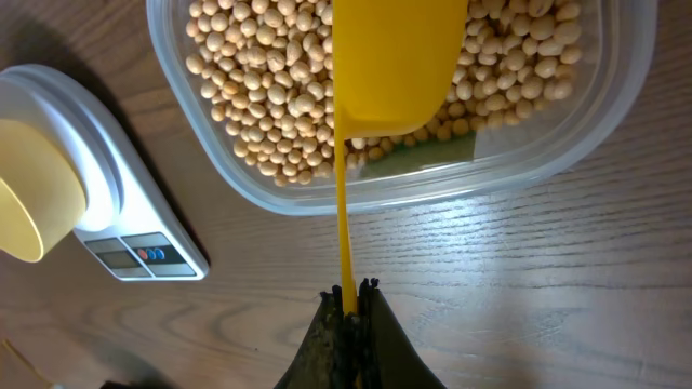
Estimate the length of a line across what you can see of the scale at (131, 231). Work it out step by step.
Real span ≈ 21.6 cm
Edge pixels: (24, 65), (161, 280)
Span in the image = √((161 - 24)² + (280 - 65)²) = 255 px
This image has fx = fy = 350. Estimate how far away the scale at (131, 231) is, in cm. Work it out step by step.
Depth = focal length · real span / span in the image = 350 · 21.6 / 255 = 29.6 cm
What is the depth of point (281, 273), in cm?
30.2
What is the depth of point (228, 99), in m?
0.153
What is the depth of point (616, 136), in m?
0.159
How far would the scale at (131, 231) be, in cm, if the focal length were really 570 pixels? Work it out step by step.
Depth = focal length · real span / span in the image = 570 · 21.6 / 255 = 48.3 cm
